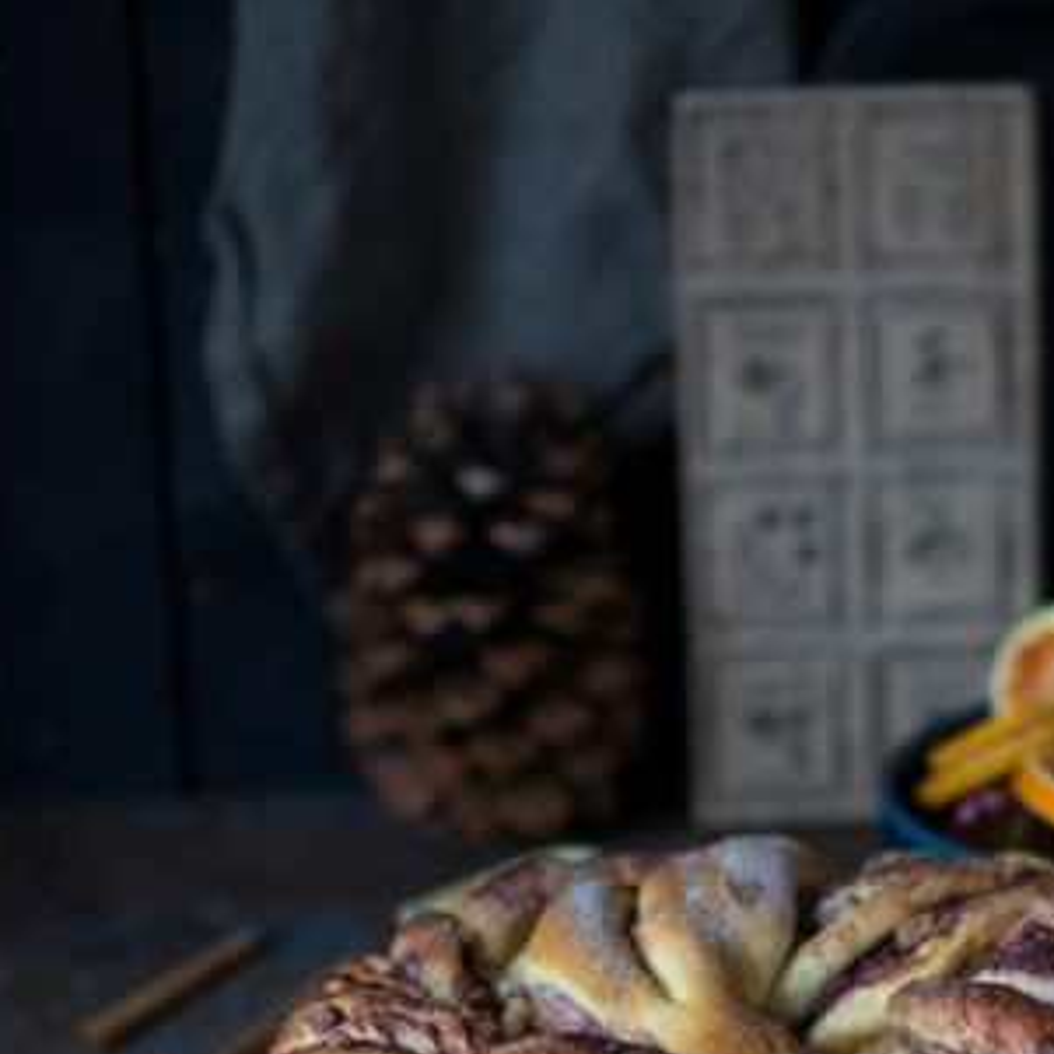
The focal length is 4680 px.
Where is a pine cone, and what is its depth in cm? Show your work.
Pixel: (491, 621)
Opposite edges: (488, 393), (498, 842)
Size in the image = √((498 − 488)² + (842 − 393)²) = 449 px
Physical size ≈ 14.0 cm
Distance = focal length × physical size ÷ size in the image = 4680 × 14.0 ÷ 449 = 145.9 cm
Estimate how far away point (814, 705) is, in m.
1.525
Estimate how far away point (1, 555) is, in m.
1.524
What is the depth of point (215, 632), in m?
1.549
